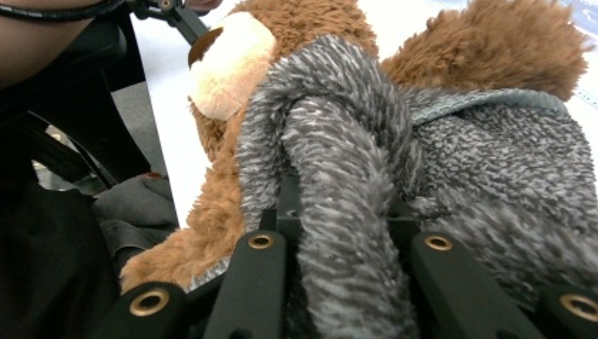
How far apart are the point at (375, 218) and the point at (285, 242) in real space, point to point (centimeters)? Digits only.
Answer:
2.2
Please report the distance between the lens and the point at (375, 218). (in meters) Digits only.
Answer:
0.073
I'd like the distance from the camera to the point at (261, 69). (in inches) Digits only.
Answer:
6.9
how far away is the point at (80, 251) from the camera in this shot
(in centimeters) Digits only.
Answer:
26.0
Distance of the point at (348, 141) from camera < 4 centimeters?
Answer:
No.
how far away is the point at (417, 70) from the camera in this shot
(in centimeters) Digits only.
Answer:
13.9
